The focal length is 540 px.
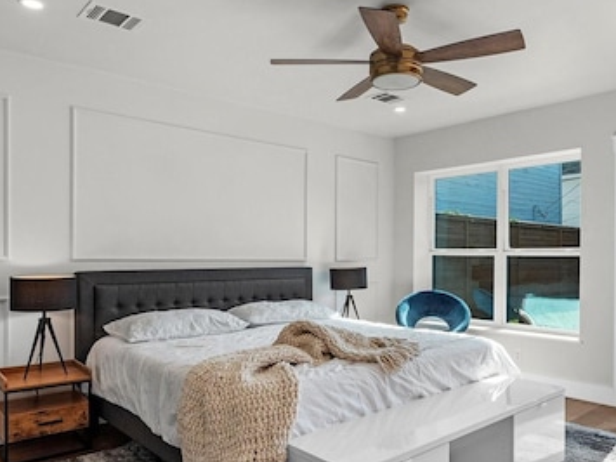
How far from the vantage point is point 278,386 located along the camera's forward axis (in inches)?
91.5

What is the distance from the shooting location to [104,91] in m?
4.16

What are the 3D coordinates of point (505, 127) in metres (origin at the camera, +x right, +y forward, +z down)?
(1.91, 5.04, -0.98)

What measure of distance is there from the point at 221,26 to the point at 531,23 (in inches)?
71.0

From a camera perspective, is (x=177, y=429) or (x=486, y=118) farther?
(x=486, y=118)

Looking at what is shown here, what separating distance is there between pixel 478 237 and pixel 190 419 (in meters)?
4.02

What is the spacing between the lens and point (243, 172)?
4.89m

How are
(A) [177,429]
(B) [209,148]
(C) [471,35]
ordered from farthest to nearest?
(B) [209,148], (C) [471,35], (A) [177,429]

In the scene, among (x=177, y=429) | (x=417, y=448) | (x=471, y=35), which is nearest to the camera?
(x=417, y=448)

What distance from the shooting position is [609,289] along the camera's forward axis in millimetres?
4211

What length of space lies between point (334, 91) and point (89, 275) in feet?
7.59

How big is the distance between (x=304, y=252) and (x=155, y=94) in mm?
1958

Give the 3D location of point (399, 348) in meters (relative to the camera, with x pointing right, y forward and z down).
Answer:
(0.53, 2.98, 0.67)

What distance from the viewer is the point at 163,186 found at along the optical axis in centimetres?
442

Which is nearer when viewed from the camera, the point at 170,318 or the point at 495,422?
the point at 495,422

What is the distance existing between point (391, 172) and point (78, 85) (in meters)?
3.37

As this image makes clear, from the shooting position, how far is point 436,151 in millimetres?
5698

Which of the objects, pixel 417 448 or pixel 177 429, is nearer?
pixel 417 448

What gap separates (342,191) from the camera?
18.6 ft

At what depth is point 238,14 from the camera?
309 cm

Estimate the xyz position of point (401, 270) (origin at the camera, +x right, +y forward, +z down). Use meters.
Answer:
(1.09, 6.08, 0.45)

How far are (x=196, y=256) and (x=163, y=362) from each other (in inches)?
69.0

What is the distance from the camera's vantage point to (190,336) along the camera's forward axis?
374cm
